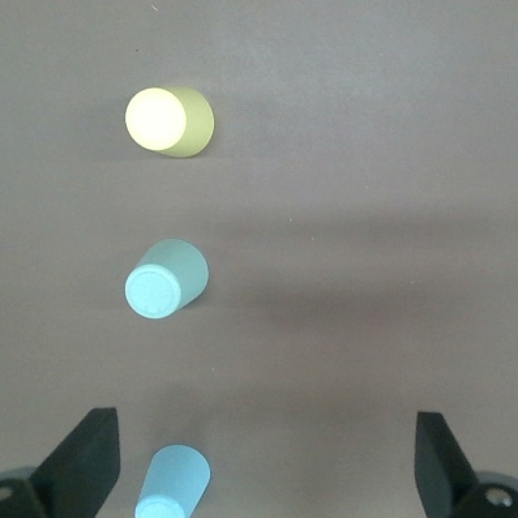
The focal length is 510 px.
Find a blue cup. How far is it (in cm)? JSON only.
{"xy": [176, 482], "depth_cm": 56.6}
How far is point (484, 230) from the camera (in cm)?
55.9
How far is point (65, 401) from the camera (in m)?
0.615
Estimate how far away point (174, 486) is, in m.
0.561
